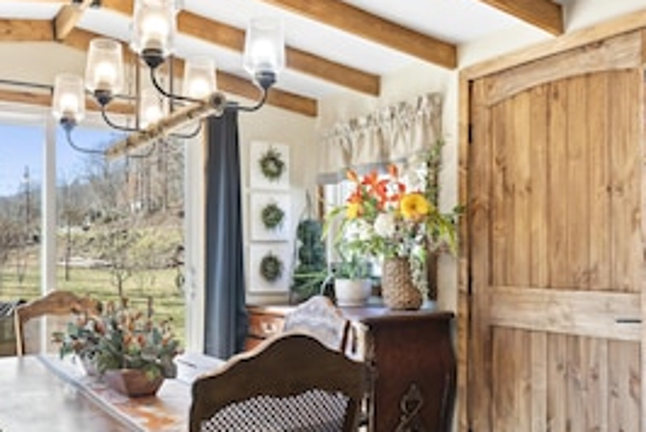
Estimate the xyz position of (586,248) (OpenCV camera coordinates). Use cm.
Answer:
(112, 16, 326)

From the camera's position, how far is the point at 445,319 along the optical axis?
379cm

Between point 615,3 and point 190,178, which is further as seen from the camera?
point 190,178

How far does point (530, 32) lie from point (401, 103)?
90cm

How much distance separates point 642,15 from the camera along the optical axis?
3.06m

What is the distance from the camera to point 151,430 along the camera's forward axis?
192 centimetres

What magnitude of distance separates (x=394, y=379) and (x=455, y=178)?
1106 mm

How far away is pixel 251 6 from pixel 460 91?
1.16 metres

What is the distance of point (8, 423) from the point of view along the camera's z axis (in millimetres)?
1977

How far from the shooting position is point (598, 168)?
3.24m

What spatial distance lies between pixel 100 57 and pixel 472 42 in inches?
80.8

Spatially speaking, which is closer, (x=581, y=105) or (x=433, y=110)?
(x=581, y=105)

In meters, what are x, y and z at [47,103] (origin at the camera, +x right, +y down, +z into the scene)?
(-1.57, -0.63, 3.98)

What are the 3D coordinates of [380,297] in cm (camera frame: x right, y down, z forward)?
(32, 50, 432)

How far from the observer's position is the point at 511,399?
3.57m

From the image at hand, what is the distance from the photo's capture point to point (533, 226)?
3.51 m

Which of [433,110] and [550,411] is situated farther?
[433,110]

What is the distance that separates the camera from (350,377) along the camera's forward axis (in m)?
1.62

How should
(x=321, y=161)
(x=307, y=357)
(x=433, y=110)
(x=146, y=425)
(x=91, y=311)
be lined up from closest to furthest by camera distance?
(x=307, y=357) < (x=146, y=425) < (x=91, y=311) < (x=433, y=110) < (x=321, y=161)

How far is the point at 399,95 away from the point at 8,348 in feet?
8.74

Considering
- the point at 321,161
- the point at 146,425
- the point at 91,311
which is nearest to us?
the point at 146,425

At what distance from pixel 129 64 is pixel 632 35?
102 inches

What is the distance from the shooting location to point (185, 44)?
422 cm
